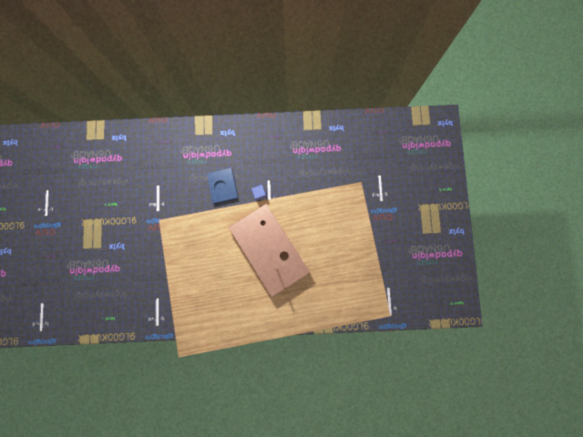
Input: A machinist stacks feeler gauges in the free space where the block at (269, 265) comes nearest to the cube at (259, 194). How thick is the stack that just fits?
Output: about 2.0 centimetres
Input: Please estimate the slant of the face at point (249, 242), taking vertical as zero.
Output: about 90°
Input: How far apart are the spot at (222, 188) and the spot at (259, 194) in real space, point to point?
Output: about 9.3 centimetres
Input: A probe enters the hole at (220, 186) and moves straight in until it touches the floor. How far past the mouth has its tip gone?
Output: about 0.7 centimetres
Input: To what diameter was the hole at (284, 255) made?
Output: about 2.1 centimetres
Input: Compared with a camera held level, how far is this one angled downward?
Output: about 82°
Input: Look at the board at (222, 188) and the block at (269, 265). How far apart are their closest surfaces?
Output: about 5.1 centimetres
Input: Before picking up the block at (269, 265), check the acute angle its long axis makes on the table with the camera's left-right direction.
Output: about 57°
